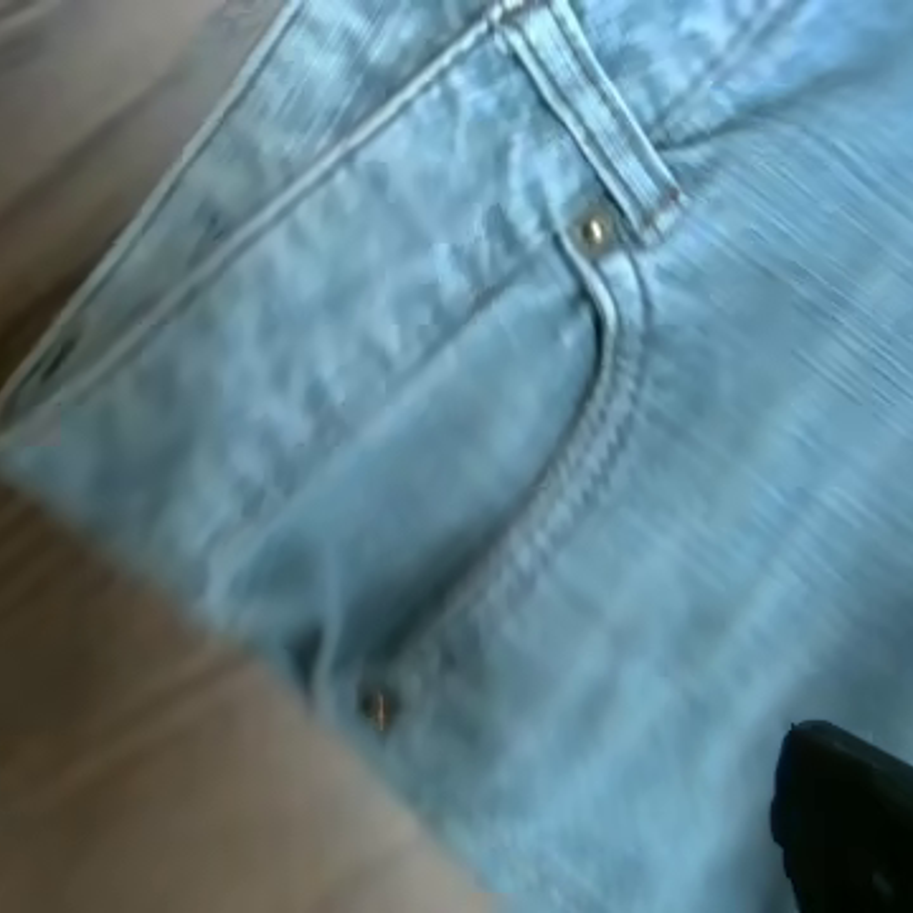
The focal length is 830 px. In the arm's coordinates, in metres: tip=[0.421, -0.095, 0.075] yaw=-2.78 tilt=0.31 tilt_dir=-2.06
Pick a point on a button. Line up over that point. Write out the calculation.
Button: at (376, 706)
Going straight down, the gripper lands at: (291, 525)
Offset right in the image ≈ 0.019 m
Offset up in the image ≈ -0.046 m
Image right, in the arm's axes = (cos(yaw), sin(yaw)) = (cos(-2.78), sin(-2.78)) = (-0.935, -0.354)
Image up, in the arm's axes = (-sin(yaw), cos(yaw)) = (0.354, -0.935)
Move = offset right × image right + offset up × image up = 0.019 × (-0.935, -0.354) + (-0.046) × (0.354, -0.935) = (-0.034, 0.036) m
New position = tip + move = (0.421, -0.095) + (-0.034, 0.036) = (0.387, -0.059) m
Length of the move = √((-0.034)² + 0.036²) = 0.050 m
Lined up before moving (within 0.02 m)? 0.050 ≥ 0.02, so no
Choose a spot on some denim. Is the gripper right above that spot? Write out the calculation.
Denim: at (607, 379)
Going straight down, the gripper lands at: (291, 525)
Offset right in the image ≈ 0.069 m
Offset up in the image ≈ 0.028 m
Image right, in the arm's axes = (cos(yaw), sin(yaw)) = (cos(-2.78), sin(-2.78)) = (-0.935, -0.354)
Image up, in the arm's axes = (-sin(yaw), cos(yaw)) = (0.354, -0.935)
Move = offset right × image right + offset up × image up = 0.069 × (-0.935, -0.354) + 0.028 × (0.354, -0.935) = (-0.055, -0.051) m
New position = tip + move = (0.421, -0.095) + (-0.055, -0.051) = (0.366, -0.146) m
Length of the move = √((-0.055)² + (-0.051)²) = 0.075 m
Lined up (within 0.02 m)? 0.075 ≥ 0.02, so no
